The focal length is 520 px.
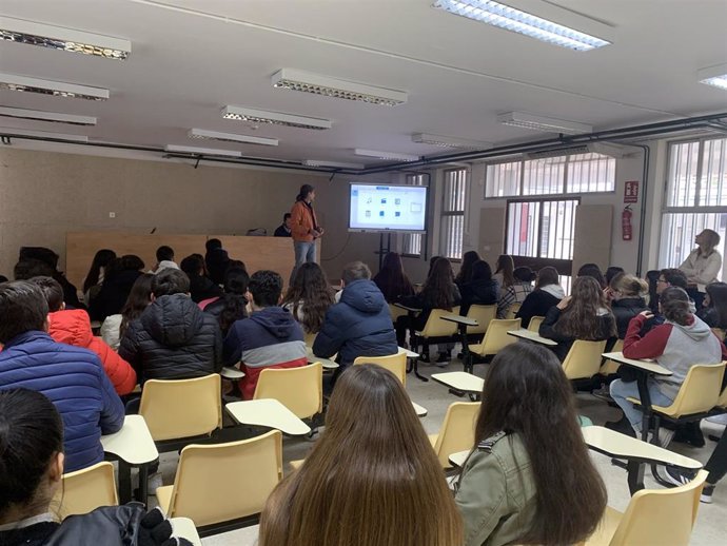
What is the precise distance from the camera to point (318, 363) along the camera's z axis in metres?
3.07

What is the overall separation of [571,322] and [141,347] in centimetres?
318

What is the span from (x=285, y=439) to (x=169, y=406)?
121cm

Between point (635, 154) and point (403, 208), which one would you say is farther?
point (403, 208)

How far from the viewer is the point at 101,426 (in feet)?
6.70

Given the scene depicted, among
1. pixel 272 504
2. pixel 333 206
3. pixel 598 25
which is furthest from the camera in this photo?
pixel 333 206

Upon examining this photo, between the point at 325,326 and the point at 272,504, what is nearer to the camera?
the point at 272,504

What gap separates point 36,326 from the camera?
6.15 ft

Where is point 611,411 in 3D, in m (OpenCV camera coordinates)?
(2.14, 1.19, 4.47)

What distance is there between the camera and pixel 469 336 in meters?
5.89

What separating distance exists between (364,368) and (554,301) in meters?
4.21

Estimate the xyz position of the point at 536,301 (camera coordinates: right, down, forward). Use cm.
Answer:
(168, 28, 503)

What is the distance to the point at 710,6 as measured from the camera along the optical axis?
9.38 ft

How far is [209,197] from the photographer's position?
33.4 feet

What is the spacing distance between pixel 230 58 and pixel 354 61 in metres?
0.98

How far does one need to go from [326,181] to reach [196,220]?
112 inches

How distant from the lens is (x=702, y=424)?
14.0ft

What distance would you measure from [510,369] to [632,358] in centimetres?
245

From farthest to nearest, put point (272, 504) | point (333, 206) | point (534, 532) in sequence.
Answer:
point (333, 206)
point (534, 532)
point (272, 504)

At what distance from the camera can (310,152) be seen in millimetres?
9141

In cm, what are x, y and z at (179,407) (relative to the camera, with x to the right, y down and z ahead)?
(-93, 68, 262)

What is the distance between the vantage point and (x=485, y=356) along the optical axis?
16.8 feet

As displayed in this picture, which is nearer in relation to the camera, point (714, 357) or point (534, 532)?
point (534, 532)
